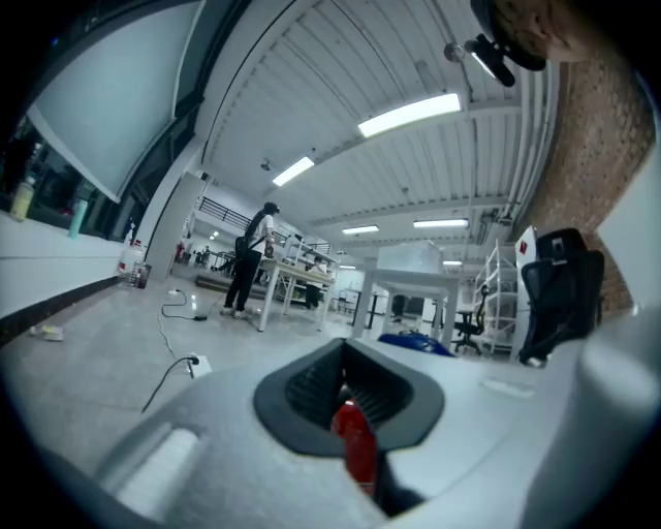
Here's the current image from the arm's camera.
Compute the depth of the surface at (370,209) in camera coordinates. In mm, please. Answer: About 3665 mm.
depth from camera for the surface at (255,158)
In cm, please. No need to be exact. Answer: About 258 cm.
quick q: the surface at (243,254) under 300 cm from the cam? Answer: Yep.
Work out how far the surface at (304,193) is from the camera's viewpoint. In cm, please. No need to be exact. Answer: About 358 cm.
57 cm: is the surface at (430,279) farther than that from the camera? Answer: Yep.
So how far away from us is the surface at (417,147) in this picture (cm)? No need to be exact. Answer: About 180 cm.
